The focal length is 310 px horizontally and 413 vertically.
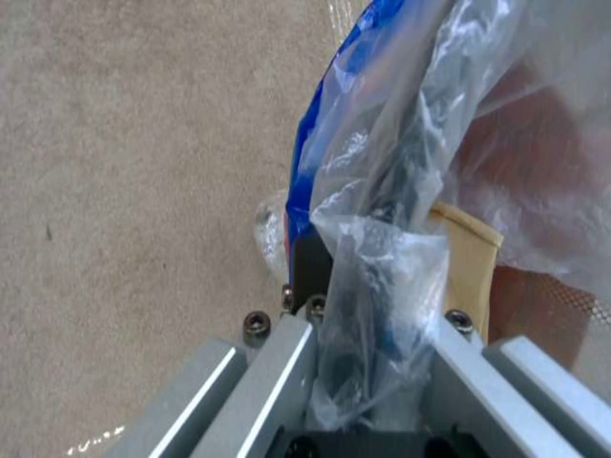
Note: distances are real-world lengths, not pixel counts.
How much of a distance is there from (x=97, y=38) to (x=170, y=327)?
29.3cm

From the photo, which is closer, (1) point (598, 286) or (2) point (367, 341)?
(2) point (367, 341)

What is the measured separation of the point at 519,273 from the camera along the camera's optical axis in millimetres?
191

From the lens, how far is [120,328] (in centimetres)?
37.3

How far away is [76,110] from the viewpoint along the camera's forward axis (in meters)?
0.38

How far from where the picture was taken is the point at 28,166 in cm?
35.8

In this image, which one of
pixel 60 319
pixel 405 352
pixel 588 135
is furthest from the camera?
pixel 60 319

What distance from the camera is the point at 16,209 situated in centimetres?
35.1

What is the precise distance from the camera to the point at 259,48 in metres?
0.46

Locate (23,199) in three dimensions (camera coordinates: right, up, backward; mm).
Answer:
(-326, 24, -354)

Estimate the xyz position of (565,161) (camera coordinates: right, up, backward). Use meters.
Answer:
(0.136, 0.026, -0.160)

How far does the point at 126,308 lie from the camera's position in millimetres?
376

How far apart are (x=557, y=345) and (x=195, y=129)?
41.2 cm

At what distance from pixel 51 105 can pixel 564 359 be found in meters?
0.53

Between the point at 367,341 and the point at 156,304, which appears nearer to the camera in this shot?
the point at 367,341

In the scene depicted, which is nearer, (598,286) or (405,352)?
(405,352)

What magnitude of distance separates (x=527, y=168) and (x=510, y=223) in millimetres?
24

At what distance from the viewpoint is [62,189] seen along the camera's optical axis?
0.37 m

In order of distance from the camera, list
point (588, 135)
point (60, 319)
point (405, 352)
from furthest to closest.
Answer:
1. point (60, 319)
2. point (588, 135)
3. point (405, 352)

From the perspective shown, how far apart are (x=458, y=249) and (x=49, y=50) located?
0.48 meters

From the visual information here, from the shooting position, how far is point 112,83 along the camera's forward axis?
393 millimetres

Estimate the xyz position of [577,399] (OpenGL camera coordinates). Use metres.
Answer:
(0.058, -0.028, -0.066)
